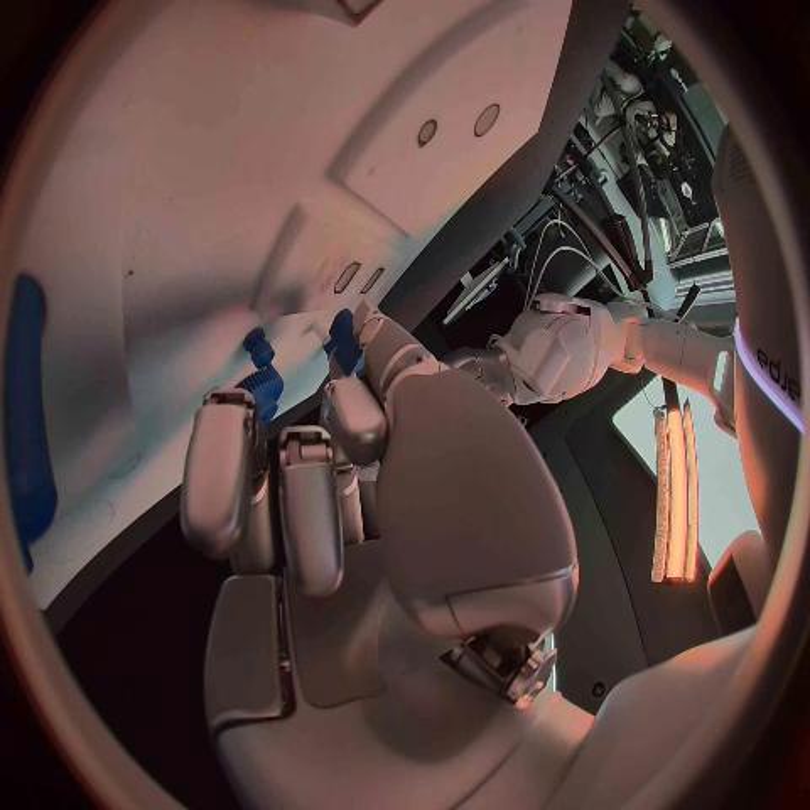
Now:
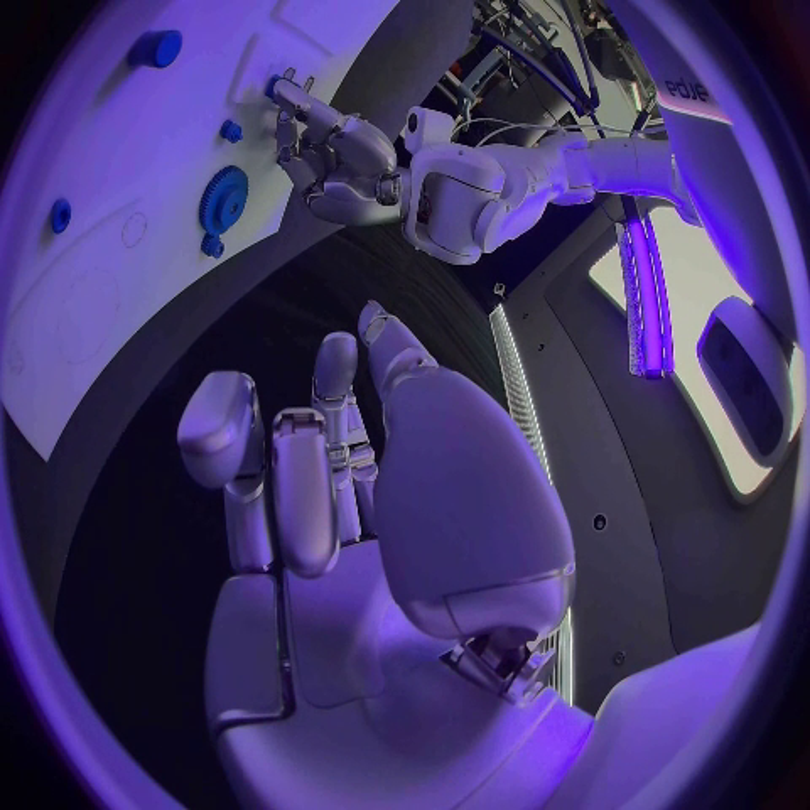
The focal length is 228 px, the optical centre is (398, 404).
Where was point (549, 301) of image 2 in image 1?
[570, 445]
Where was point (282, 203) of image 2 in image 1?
[323, 373]
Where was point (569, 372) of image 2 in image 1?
[585, 524]
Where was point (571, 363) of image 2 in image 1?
[587, 515]
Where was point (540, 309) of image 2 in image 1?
[561, 453]
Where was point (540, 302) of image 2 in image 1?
[562, 445]
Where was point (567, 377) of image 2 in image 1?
[582, 529]
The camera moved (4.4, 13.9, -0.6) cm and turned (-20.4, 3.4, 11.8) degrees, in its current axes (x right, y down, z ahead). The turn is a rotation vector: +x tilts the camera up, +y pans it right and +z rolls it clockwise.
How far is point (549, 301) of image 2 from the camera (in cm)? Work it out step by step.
Same point in image 1: (570, 445)
Lens distortion: too large to triangulate
Depth ≈ 200.7 cm
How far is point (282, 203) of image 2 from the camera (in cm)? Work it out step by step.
Same point in image 1: (323, 373)
Lens distortion: too large to triangulate
Depth ≈ 27.4 cm
